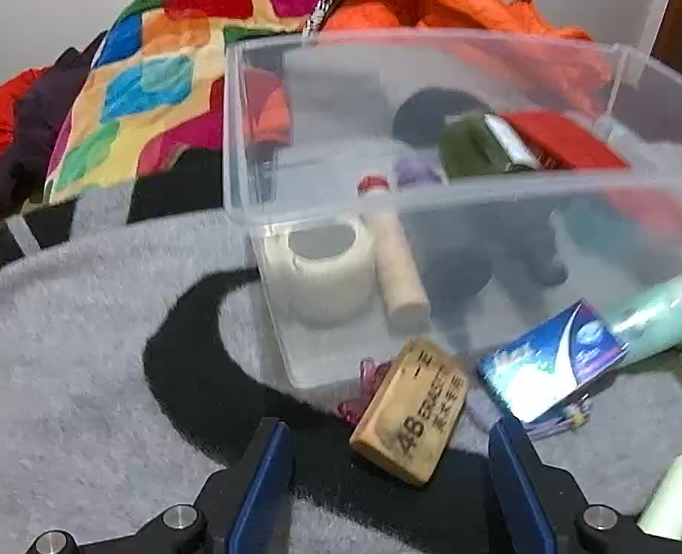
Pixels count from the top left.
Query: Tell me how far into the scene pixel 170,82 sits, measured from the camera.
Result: ~544 millimetres.
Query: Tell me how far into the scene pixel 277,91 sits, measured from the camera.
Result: ~229 millimetres.
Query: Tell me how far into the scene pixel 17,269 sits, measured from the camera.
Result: ~187 millimetres.
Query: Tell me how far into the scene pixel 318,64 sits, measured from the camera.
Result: ~223 millimetres.
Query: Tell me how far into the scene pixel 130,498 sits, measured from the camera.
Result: ~119 millimetres.
